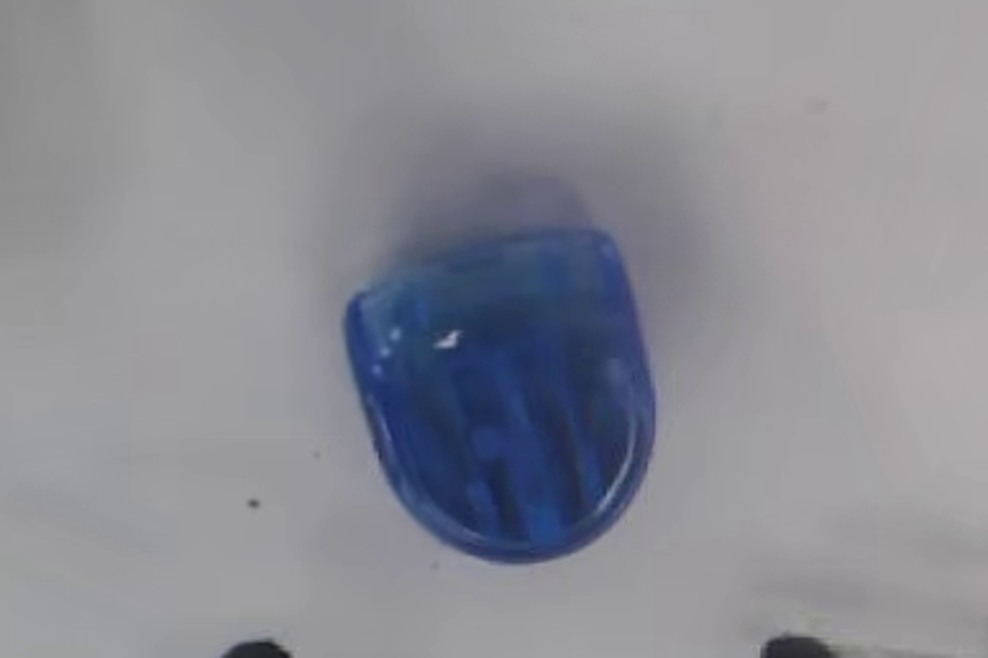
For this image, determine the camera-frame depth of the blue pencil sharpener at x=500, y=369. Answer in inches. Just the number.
6
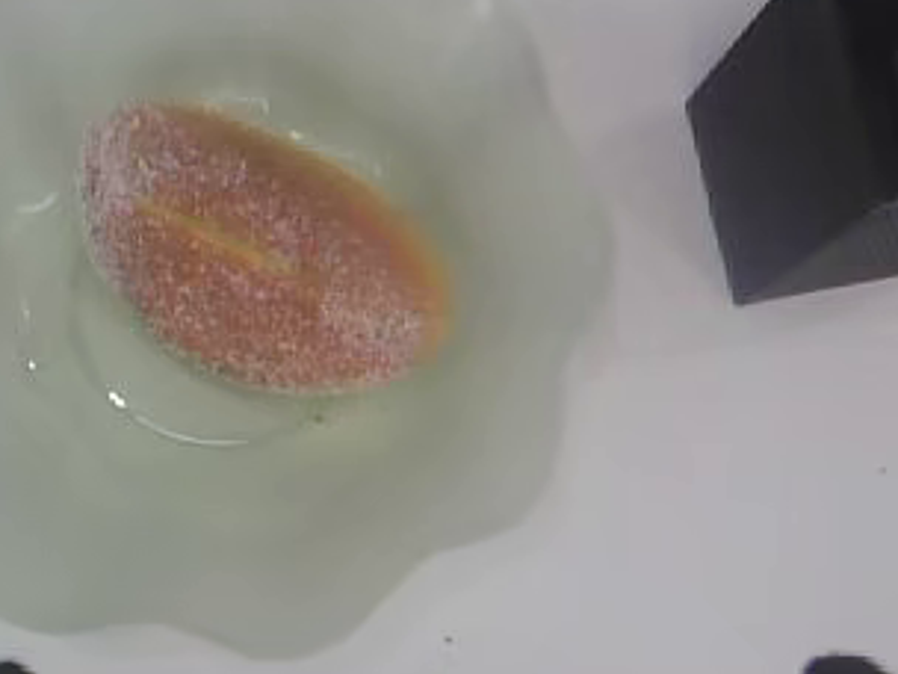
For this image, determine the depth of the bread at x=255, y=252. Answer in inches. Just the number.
15
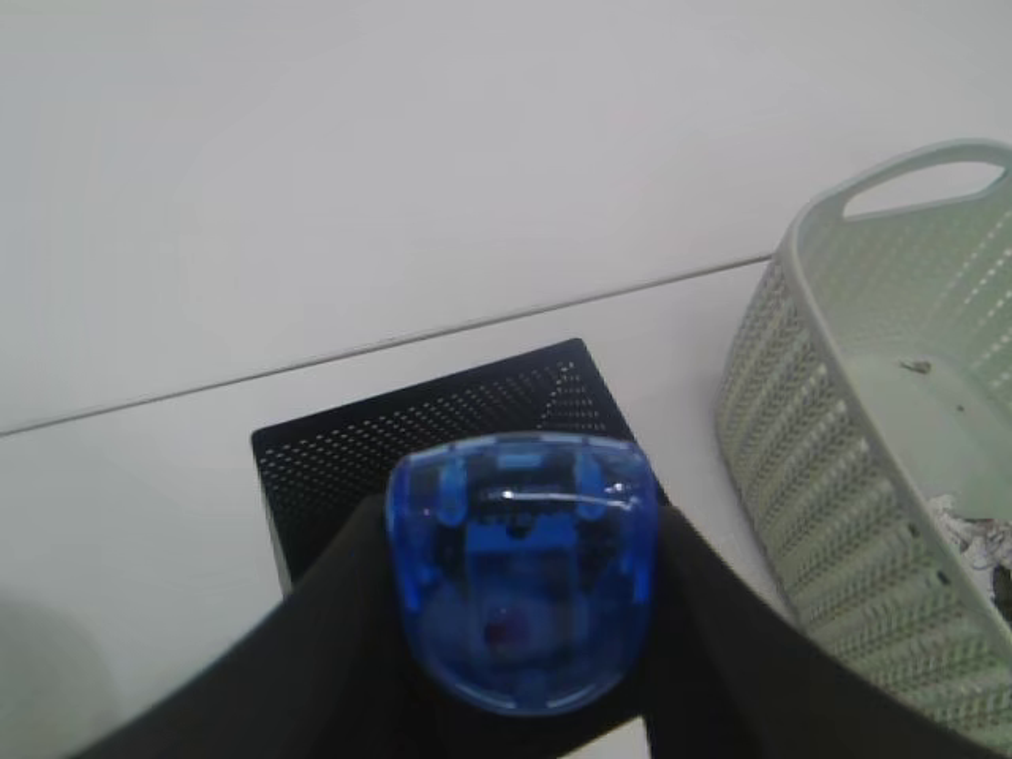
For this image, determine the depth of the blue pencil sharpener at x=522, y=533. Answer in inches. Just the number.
4
